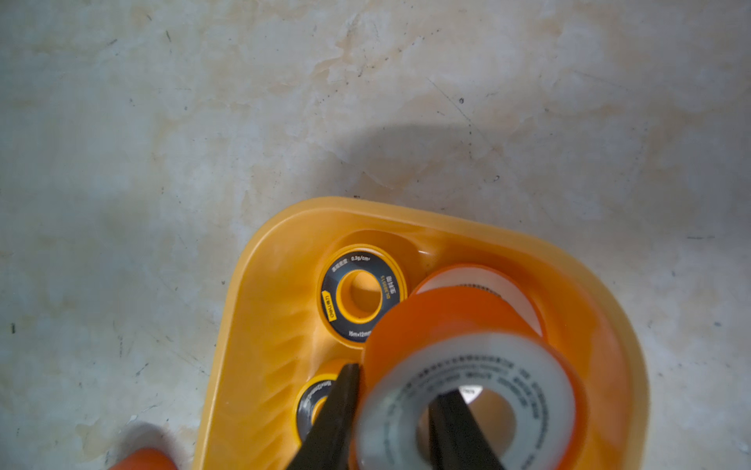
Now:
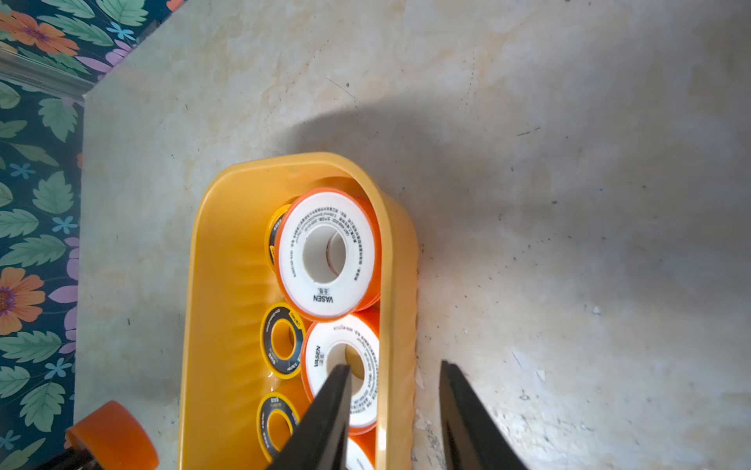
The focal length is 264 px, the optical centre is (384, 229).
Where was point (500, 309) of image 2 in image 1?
hidden
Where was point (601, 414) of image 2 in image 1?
out of view
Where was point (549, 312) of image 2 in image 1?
[692, 441]
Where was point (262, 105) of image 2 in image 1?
[314, 81]
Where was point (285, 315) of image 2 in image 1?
hidden
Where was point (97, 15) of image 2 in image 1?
out of view
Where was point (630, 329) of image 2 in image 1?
out of view
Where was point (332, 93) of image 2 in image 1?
[435, 102]
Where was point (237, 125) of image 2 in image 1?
[265, 95]
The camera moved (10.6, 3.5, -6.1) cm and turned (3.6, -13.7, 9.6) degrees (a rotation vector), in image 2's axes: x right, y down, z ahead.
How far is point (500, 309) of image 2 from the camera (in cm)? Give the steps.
Same point in image 1: hidden, so can't triangulate
Depth by eye ≈ 15.7 cm
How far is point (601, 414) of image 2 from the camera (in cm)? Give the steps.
Same point in image 1: out of view, so can't triangulate
Depth by eye ≈ 13.4 cm
